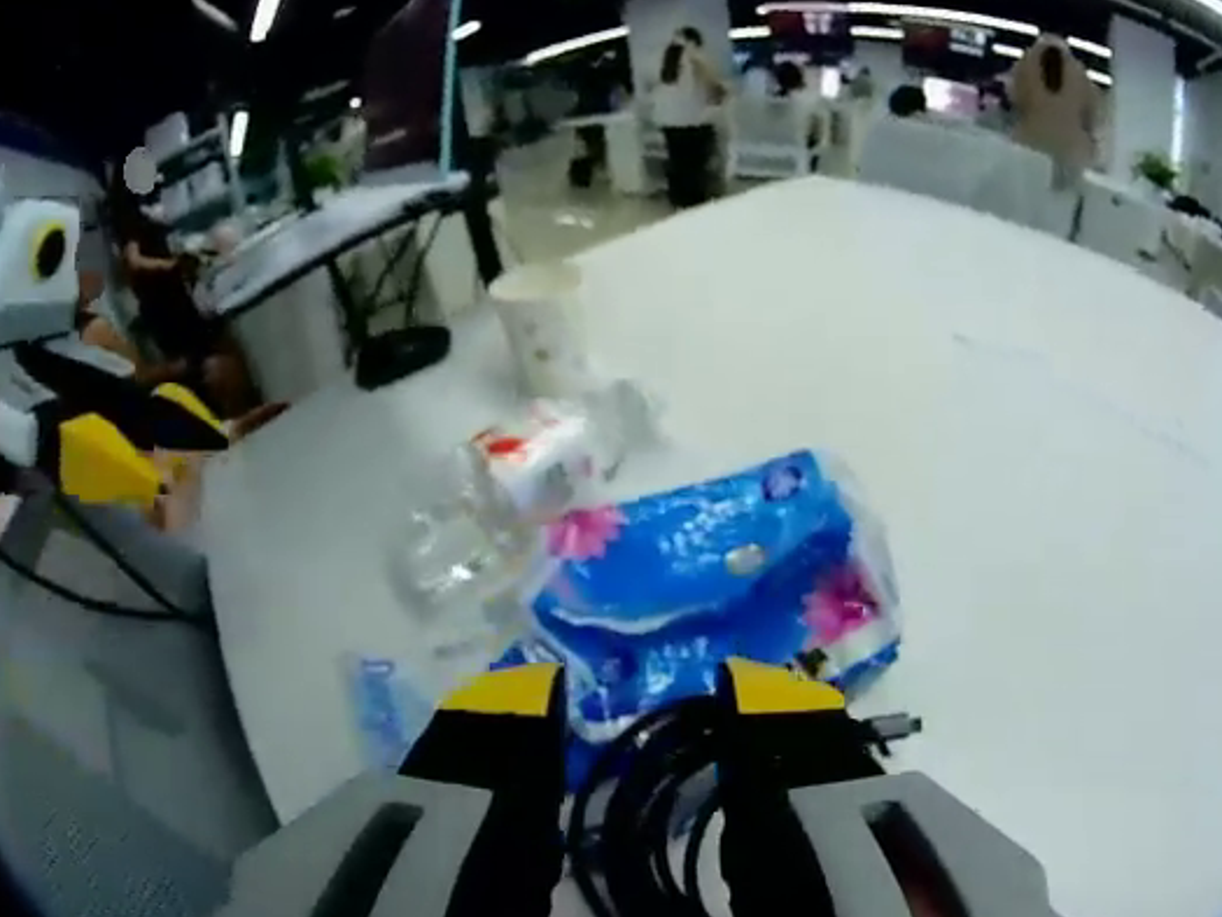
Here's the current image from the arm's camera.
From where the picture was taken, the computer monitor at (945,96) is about 204.7 cm away.
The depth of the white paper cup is 30.3 cm.
